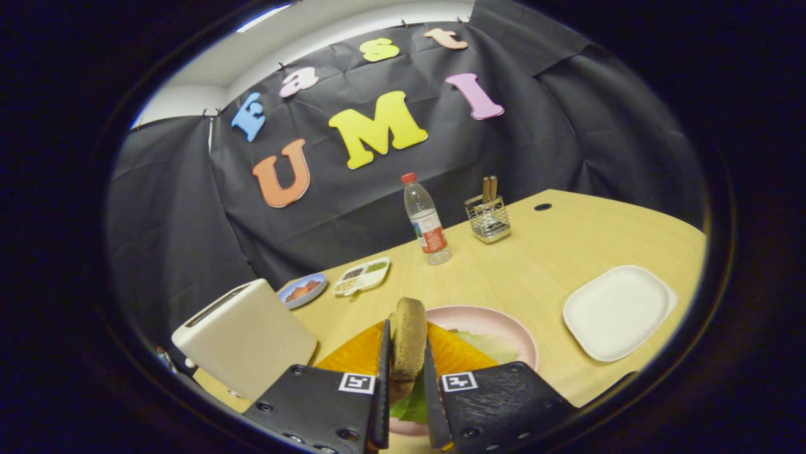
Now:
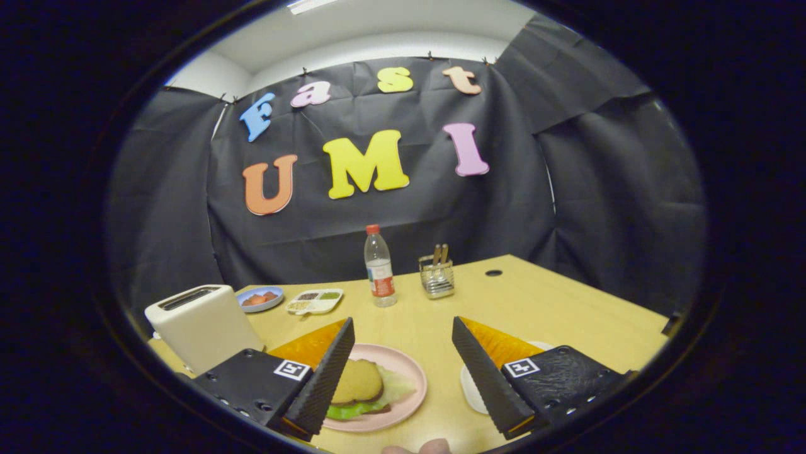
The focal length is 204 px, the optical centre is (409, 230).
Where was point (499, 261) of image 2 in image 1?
[543, 196]
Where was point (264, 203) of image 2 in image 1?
[284, 194]
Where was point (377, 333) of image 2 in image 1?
[442, 294]
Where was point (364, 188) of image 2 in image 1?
[383, 150]
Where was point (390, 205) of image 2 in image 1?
[415, 161]
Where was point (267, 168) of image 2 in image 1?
[277, 159]
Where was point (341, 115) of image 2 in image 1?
[337, 91]
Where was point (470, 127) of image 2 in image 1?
[471, 76]
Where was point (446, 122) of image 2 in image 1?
[445, 75]
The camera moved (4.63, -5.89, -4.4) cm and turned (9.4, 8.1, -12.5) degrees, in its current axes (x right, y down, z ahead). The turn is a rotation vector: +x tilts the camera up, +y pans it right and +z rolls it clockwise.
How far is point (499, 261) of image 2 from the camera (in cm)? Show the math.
Match in image 1: (543, 196)
Lens distortion: too large to triangulate
Depth by eye ≈ 67.2 cm
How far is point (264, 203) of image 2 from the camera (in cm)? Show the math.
Match in image 1: (284, 194)
Lens distortion: too large to triangulate
Depth by eye ≈ 79.2 cm
